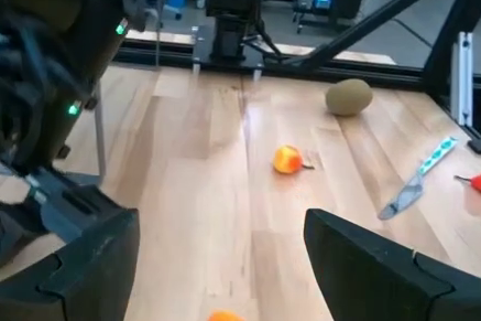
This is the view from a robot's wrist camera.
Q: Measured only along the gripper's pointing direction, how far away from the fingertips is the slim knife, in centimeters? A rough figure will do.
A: ~28 centimetres
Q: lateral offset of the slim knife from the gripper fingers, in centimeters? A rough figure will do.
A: 24 centimetres right
